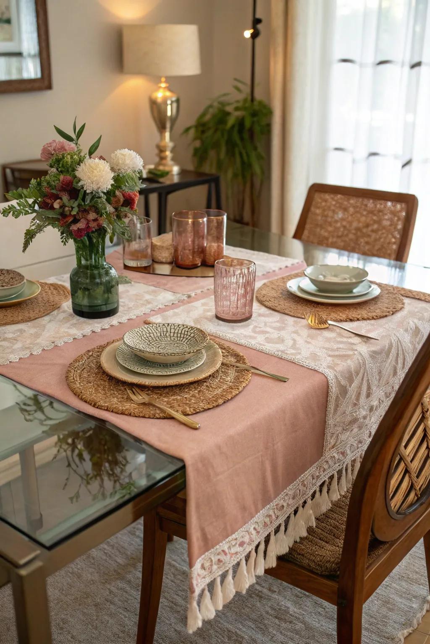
For the gold tray seen at column 173, row 270 versus the green glass vase seen at column 93, row 279, the deeper object is the gold tray.
The true width of the green glass vase seen at column 93, row 279 is 0.11 metres.
Measured from the camera, the closer of the round rattan placemat seen at column 173, row 396 and the table lamp seen at column 162, row 63 is the round rattan placemat.
